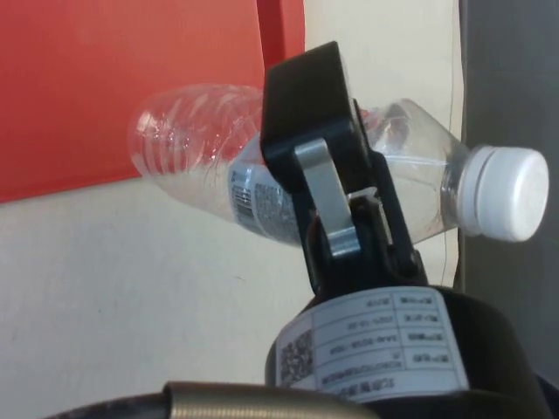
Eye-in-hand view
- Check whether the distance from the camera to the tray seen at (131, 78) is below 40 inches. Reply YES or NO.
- YES
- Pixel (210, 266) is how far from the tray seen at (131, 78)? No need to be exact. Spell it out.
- Eight inches
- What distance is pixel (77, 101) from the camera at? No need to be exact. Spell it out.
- Nineteen inches
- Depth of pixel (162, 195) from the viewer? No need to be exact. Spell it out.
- Twenty-one inches
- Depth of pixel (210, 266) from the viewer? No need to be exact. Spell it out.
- Twenty-two inches
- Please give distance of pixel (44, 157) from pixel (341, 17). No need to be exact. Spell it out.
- Twelve inches
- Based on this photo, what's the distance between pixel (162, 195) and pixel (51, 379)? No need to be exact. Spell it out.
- Nine inches
